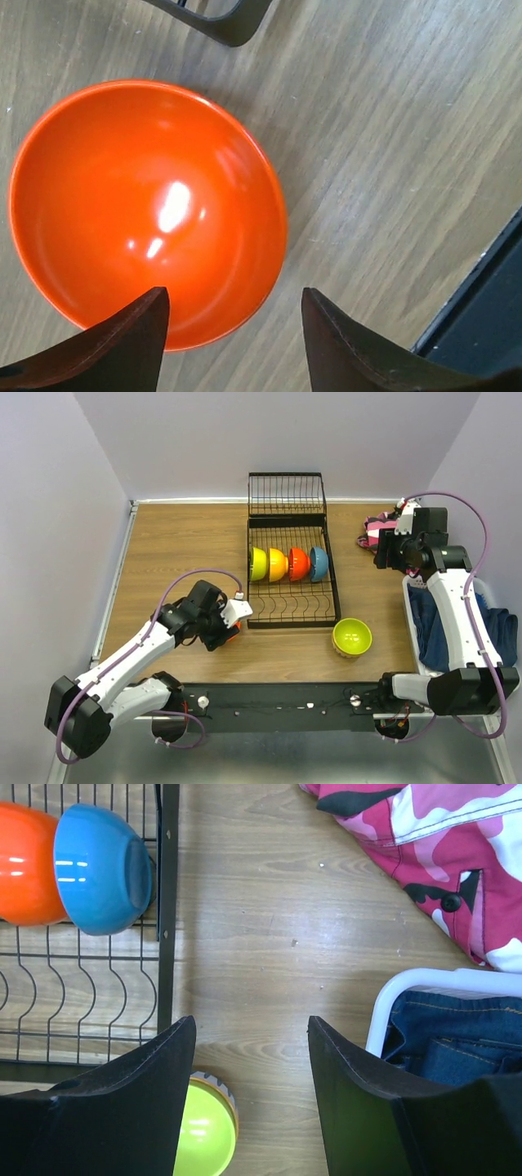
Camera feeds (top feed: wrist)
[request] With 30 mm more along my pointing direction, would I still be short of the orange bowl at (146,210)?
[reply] Yes
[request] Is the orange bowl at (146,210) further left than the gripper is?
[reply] Yes
